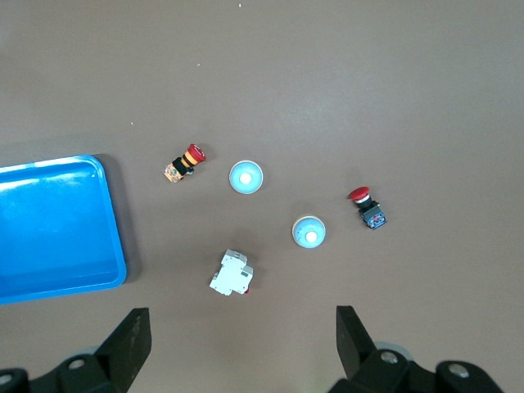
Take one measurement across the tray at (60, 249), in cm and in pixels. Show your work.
True span ≈ 25.8 cm
Edges: (44, 161), (64, 294)
Apparent span = √((64 - 44)² + (294 - 161)²) = 134 px
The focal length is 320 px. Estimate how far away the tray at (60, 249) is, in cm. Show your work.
Depth = focal length · true span / apparent span = 320 · 25.8 / 134 = 61.6 cm
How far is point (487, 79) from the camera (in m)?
0.58
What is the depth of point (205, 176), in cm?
61.2
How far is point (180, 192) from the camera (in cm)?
61.7
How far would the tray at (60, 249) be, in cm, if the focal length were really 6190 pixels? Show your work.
Depth = focal length · true span / apparent span = 6190 · 25.8 / 134 = 1191.8 cm
